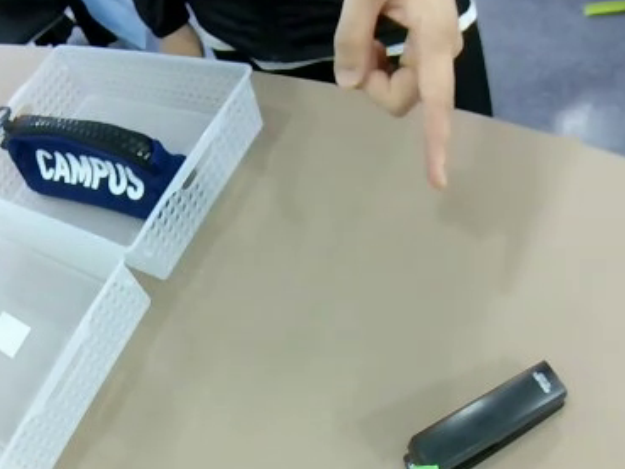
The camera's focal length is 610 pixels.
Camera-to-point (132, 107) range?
26.8 inches.
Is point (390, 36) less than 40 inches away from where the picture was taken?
Yes.
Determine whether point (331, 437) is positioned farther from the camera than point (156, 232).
No.
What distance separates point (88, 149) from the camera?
21.9 inches.
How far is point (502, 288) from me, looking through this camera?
18.2 inches.
